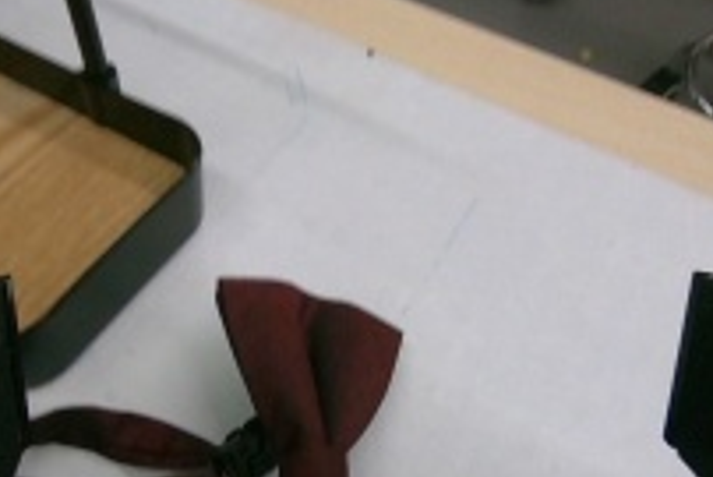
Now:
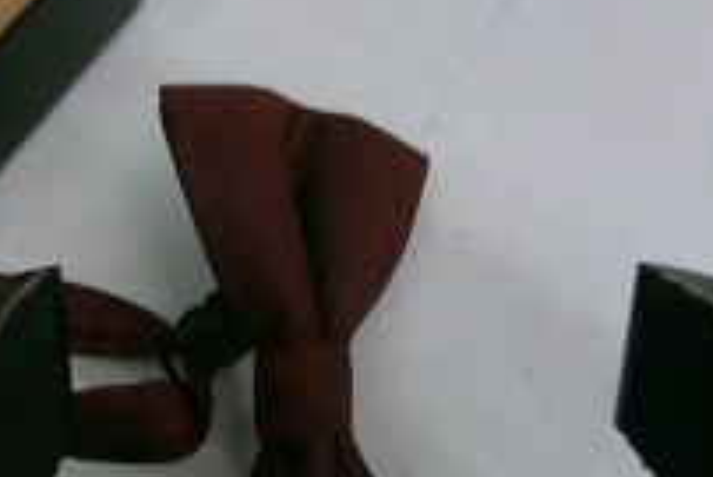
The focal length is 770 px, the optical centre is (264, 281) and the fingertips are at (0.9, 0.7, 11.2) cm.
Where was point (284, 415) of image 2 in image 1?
out of view
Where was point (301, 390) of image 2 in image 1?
out of view
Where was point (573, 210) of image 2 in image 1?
[511, 370]
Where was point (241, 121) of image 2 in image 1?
[271, 302]
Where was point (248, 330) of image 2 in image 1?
[275, 439]
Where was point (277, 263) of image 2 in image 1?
[296, 393]
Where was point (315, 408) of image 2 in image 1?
out of view
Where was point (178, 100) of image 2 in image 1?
[229, 287]
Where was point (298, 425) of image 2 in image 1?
out of view
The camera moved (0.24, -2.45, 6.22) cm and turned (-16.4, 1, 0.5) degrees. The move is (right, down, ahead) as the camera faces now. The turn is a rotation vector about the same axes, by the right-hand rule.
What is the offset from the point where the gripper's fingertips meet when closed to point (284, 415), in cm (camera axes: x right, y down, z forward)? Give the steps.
Same point in image 1: out of view, so can't triangulate
Depth by eye ~ 12.3 cm
Right of the camera = (x - centre x) * depth / focal length = (284 - 264) * 12.3 / 770 = 0.3 cm
Down from the camera = (y - centre y) * depth / focal length = (415 - 281) * 12.3 / 770 = 2.1 cm
From the fingertips = (right, down, depth) - fingertips = (0.3, 2.1, 12.3) - (0.9, 0.7, 11.2) = (-0.6, 1.4, 1.1) cm
If I closed now, would that point be between the fingertips? maybe
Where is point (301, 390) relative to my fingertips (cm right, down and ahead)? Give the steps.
Same point in image 1: out of view, so can't triangulate
Depth by eye ~ 12.5 cm
Right of the camera = (x - centre x) * depth / focal length = (301 - 264) * 12.5 / 770 = 0.6 cm
Down from the camera = (y - centre y) * depth / focal length = (390 - 281) * 12.5 / 770 = 1.8 cm
From the fingertips = (right, down, depth) - fingertips = (0.6, 1.8, 12.5) - (0.9, 0.7, 11.2) = (-0.3, 1.1, 1.3) cm
If I closed now, would that point be between the fingertips? maybe
